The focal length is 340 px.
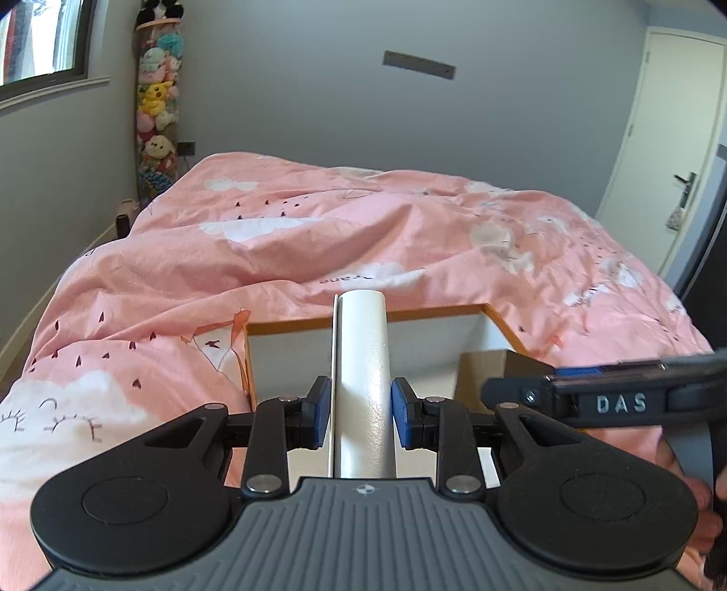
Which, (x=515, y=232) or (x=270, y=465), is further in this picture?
(x=515, y=232)

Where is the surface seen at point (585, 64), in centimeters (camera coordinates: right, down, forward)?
(139.2, -150.3, 138.0)

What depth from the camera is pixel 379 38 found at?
1.405 meters

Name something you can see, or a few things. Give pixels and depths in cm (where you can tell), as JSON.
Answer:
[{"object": "flat white case", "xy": [363, 364], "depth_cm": 15.0}, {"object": "brown box", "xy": [481, 378], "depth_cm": 18.9}, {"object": "white door", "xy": [672, 150]}]

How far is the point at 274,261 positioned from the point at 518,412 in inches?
17.47

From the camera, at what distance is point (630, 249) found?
67.94 inches

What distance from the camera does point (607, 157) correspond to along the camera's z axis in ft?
5.780

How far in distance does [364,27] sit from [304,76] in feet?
1.411

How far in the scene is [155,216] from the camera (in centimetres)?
58.2

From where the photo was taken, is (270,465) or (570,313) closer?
(270,465)

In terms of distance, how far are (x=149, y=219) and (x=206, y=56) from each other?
1.512m

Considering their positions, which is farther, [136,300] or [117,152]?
[117,152]

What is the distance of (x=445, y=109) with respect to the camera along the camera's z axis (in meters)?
1.648

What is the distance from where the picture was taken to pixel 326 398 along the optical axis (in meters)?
0.128

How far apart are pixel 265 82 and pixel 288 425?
6.432ft

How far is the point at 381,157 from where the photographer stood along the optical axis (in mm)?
1814

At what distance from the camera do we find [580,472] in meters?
0.055

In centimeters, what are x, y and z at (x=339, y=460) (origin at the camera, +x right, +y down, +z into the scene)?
(-1.0, 6.4, 12.8)
